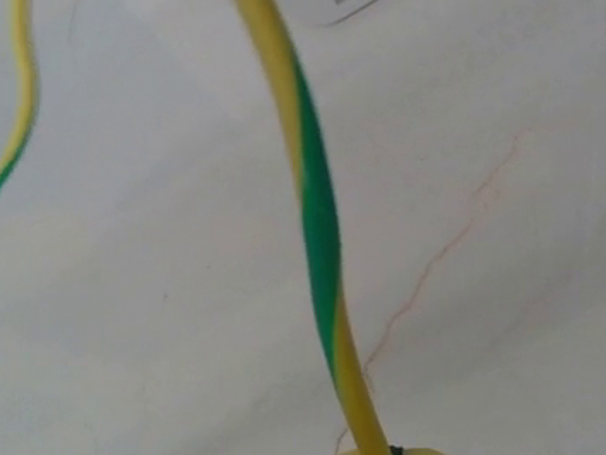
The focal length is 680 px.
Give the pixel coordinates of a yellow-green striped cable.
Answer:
(307, 166)

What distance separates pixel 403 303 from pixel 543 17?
0.127 meters

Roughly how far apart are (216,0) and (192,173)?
0.095 meters

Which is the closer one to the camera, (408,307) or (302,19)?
(408,307)

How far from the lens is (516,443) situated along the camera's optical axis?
201mm

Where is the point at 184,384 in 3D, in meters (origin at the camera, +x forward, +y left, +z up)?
(0.258, 0.044, -0.059)

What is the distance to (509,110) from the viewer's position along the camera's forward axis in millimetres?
248

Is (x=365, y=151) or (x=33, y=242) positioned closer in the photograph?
(x=365, y=151)

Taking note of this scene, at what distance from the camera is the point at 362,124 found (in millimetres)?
272

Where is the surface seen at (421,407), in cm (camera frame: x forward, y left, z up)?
(21.8, -3.9, -6.0)

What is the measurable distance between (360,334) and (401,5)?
144mm

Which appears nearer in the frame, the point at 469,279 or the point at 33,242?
the point at 469,279

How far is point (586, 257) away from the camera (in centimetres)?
21.5

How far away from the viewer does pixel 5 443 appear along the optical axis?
0.280 metres

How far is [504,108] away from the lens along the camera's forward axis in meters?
0.249

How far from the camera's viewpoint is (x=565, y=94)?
24.1 centimetres

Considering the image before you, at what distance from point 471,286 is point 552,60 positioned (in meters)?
0.094

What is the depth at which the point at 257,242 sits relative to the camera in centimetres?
27.0
